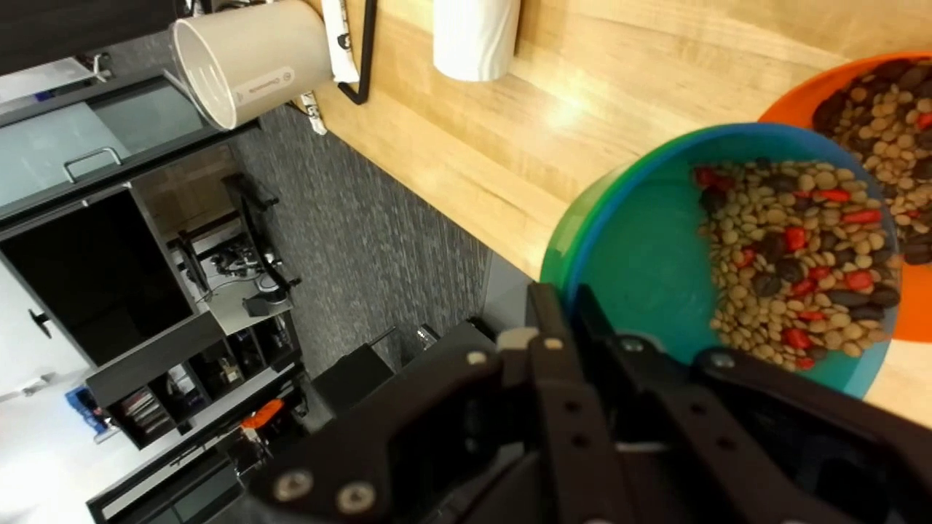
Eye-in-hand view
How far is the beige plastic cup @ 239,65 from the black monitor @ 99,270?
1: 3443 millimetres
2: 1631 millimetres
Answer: 1
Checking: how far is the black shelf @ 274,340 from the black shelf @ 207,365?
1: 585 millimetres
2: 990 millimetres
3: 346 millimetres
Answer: 1
